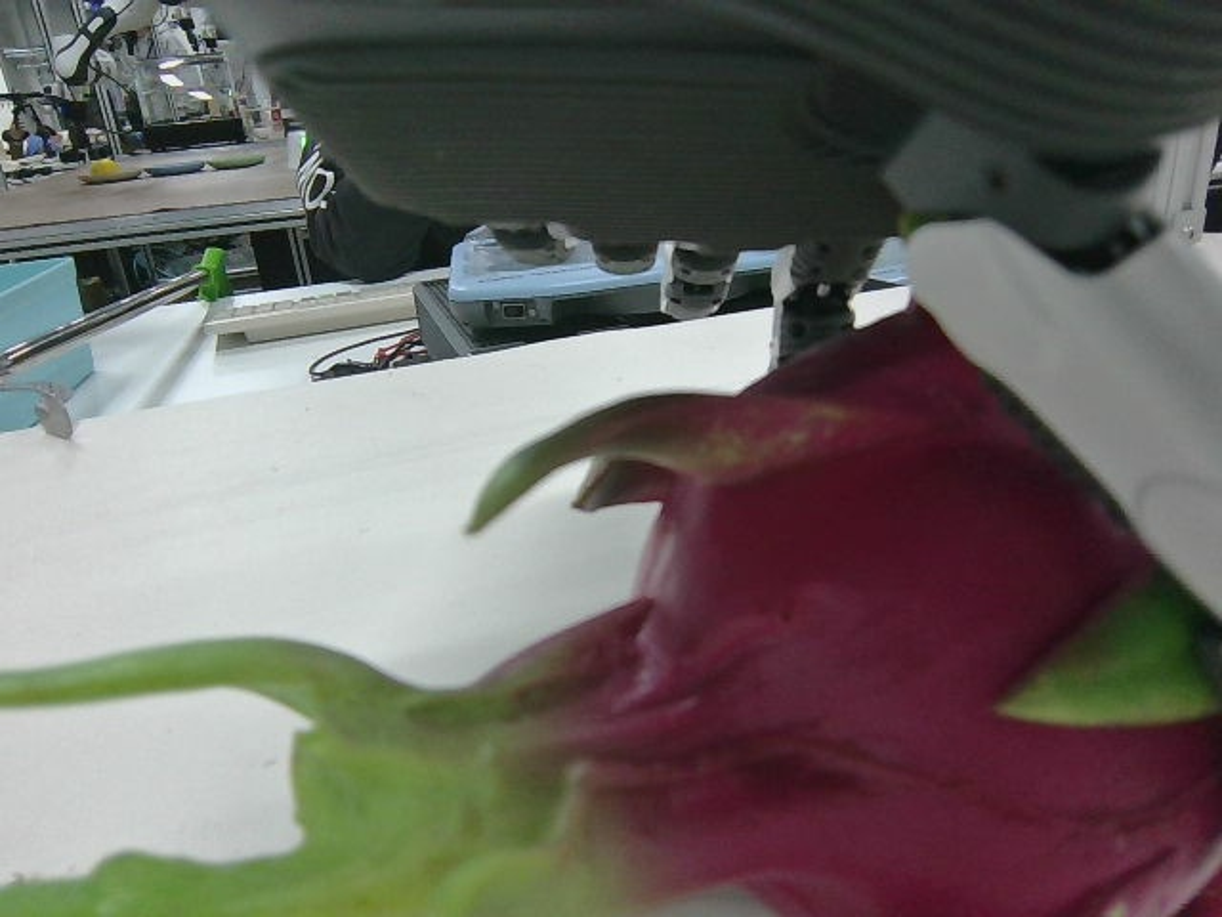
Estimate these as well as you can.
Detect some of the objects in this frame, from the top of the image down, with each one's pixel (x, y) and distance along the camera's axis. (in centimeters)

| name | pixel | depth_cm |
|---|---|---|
| blue plastic tray | [480, 268] | 63.4 |
| light blue plastic box | [37, 297] | 73.2 |
| white keyboard | [268, 316] | 87.5 |
| black electronic device | [443, 331] | 63.1 |

